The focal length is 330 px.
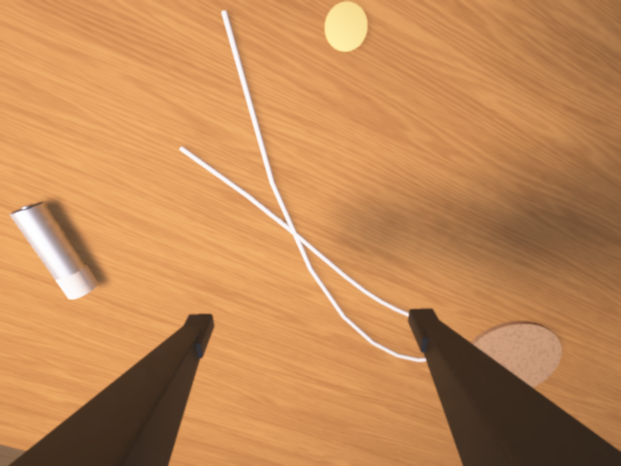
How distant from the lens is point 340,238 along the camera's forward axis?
0.795 feet

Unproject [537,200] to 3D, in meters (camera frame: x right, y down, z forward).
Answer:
(0.159, -0.023, 0.230)

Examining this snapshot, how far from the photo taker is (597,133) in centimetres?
21.1

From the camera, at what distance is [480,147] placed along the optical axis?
0.214 metres

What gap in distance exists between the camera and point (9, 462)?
1495 mm

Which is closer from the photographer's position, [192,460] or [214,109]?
[214,109]

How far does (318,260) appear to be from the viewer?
9.86 inches

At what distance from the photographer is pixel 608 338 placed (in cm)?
28.2

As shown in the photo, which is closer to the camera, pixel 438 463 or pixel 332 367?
pixel 332 367

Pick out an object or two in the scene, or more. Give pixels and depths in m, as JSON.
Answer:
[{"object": "battery", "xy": [54, 249], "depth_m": 0.226}, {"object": "coin", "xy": [345, 26], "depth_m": 0.184}, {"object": "coaster", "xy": [522, 349], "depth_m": 0.283}]

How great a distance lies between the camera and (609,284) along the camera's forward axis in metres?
0.259

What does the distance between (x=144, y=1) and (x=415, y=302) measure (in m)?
0.270

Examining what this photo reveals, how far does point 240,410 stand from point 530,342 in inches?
10.70

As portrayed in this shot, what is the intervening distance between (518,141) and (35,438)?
517mm

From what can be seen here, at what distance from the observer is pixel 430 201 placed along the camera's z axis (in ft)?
0.755

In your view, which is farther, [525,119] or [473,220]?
[473,220]

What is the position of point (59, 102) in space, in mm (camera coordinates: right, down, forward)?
(-155, -81, 203)

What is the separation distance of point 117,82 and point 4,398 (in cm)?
32.8
